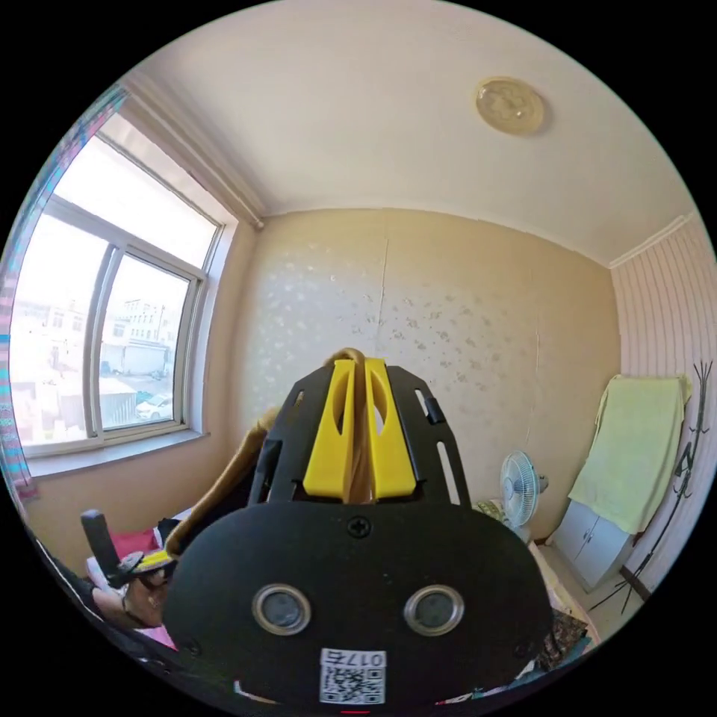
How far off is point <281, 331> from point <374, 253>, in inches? Roughly 40.2in in a straight line.
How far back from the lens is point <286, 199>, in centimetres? 161.1cm.
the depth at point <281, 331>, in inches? Looks like 67.0in.
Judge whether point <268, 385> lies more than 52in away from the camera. Yes.
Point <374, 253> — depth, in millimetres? Point <374, 253> sits about 1595mm away.
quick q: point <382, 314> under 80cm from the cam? No.
